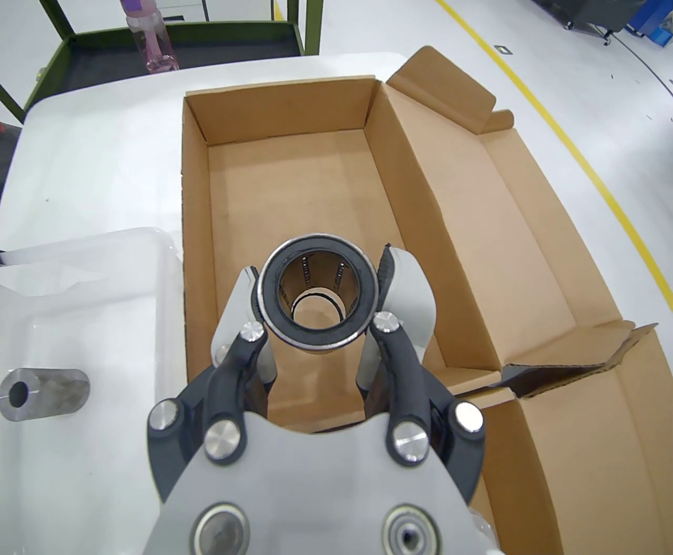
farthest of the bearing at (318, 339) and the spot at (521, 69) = spot at (521, 69)
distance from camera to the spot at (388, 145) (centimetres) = 28
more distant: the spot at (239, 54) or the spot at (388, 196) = spot at (239, 54)
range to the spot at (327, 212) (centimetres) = 28
